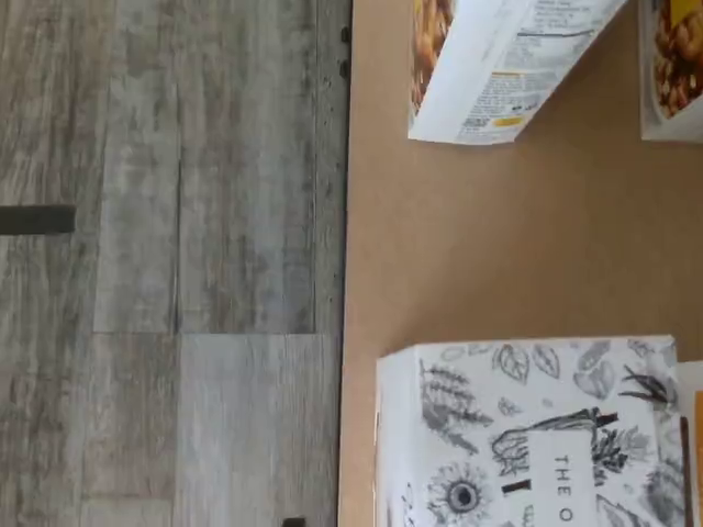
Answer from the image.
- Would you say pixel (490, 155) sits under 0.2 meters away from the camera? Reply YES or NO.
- NO
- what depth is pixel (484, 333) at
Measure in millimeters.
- I'd estimate 346 millimeters.
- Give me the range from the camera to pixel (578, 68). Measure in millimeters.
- That's 369 millimeters.
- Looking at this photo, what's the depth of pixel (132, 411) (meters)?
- Roughly 0.40 meters from the viewpoint.
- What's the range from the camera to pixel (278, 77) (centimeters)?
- I'd estimate 44 centimeters.
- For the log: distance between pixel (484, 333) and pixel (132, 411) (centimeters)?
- Somewhere around 22 centimeters.
